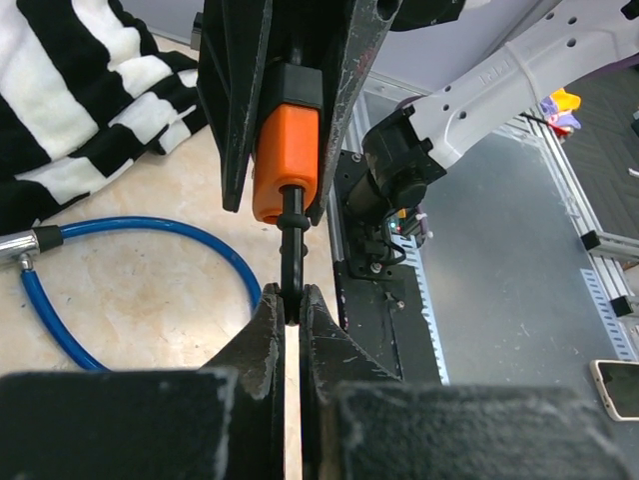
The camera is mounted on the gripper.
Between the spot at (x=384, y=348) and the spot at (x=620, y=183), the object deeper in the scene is the spot at (x=620, y=183).
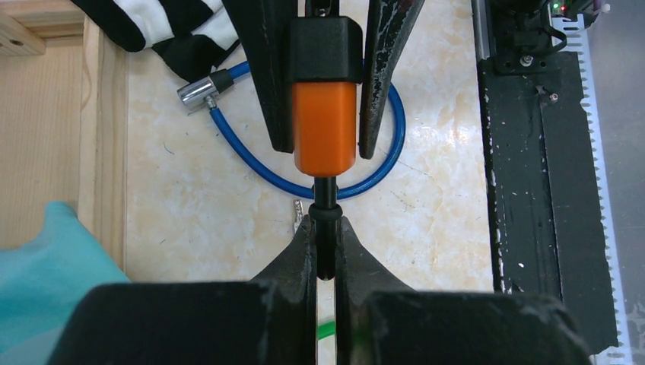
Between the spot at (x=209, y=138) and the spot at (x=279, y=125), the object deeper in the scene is the spot at (x=209, y=138).
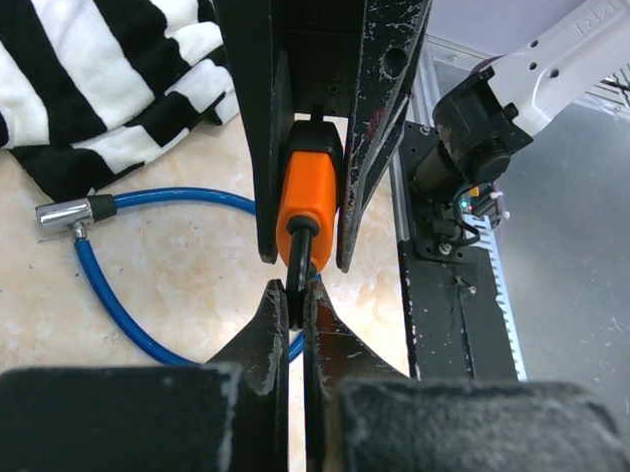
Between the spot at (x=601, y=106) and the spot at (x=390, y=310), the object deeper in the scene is the spot at (x=601, y=106).
